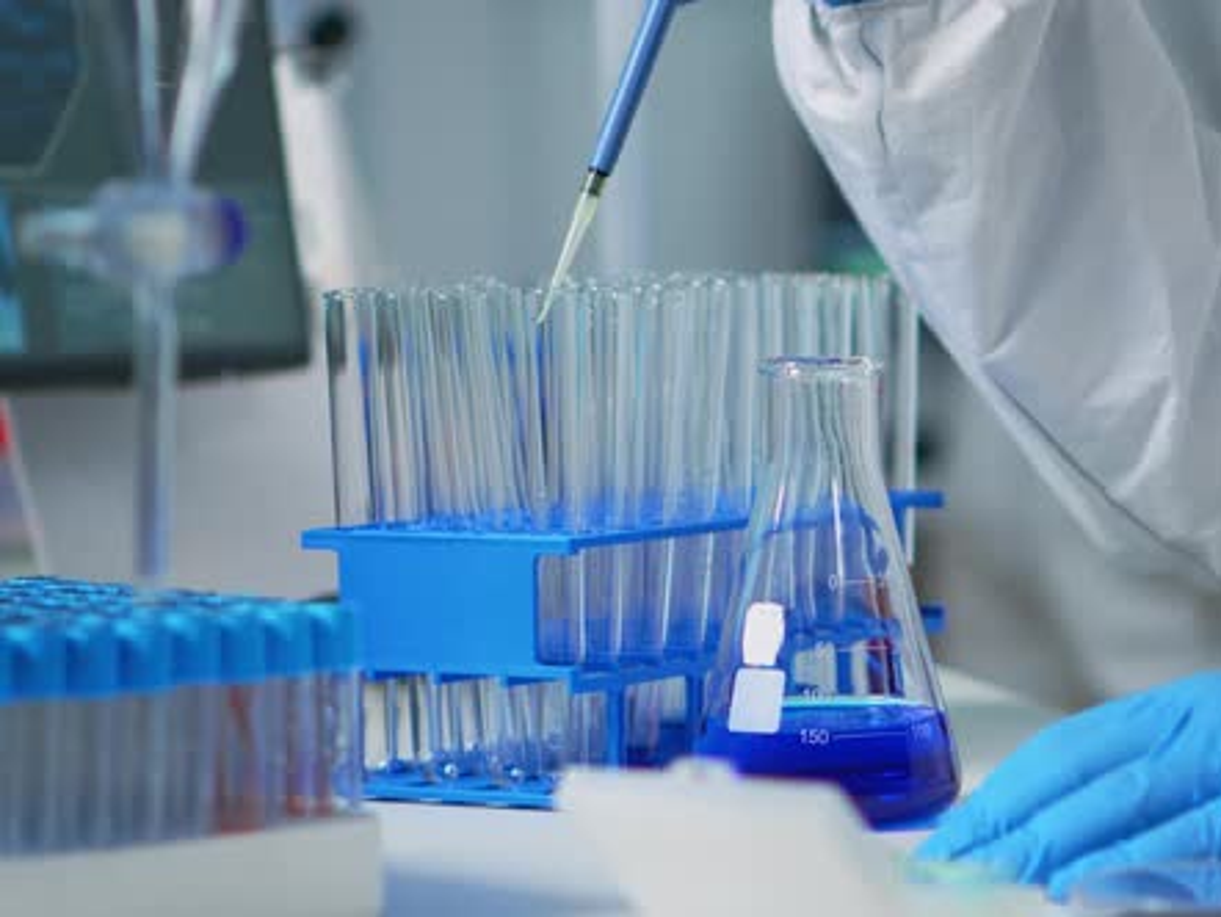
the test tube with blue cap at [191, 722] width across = 0.012 m.
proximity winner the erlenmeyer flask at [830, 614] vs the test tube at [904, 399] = The erlenmeyer flask.
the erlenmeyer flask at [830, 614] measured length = 0.140 m.
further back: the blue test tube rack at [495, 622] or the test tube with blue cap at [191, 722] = The blue test tube rack.
